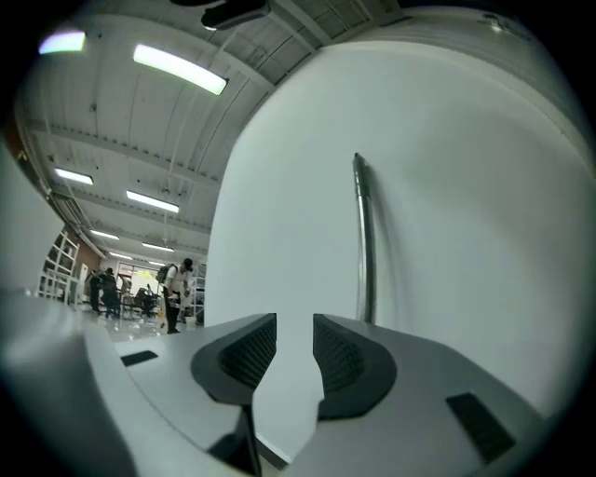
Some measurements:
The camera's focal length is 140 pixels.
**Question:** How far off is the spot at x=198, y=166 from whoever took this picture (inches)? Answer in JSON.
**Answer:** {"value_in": 91.3}

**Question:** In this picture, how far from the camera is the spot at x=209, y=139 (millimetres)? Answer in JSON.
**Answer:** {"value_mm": 1902}

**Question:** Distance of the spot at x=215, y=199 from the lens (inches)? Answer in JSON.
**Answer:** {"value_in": 127.6}

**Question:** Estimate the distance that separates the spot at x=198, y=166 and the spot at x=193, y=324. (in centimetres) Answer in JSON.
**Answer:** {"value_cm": 419.7}

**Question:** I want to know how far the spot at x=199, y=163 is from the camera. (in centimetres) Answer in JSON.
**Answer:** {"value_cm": 226.5}

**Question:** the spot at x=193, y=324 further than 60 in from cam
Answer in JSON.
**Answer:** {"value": true}

